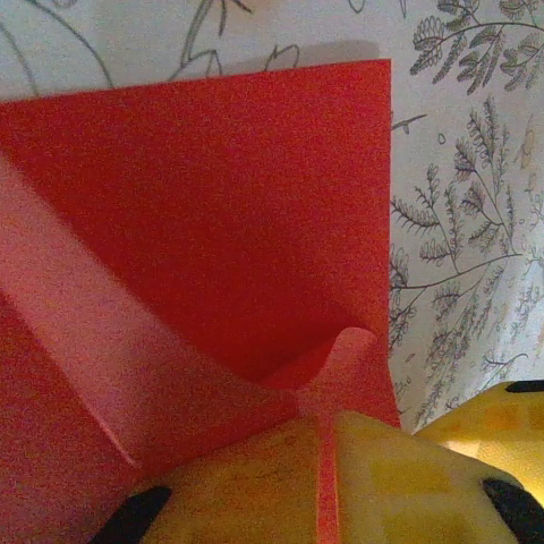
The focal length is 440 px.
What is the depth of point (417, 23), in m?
0.091
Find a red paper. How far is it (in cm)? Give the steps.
Position in the image: (169, 272)
Opposite edges: (166, 85), (174, 464)
Size in pixels = sqrt((174 - 166)^2 + (464 - 85)^2) = 379 px
Real size: about 5.5 cm
Depth = focal length * real size / size in pixels = 440 * 5.5 / 379 = 6.4 cm
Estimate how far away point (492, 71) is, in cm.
12.3
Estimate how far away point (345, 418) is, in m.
0.085
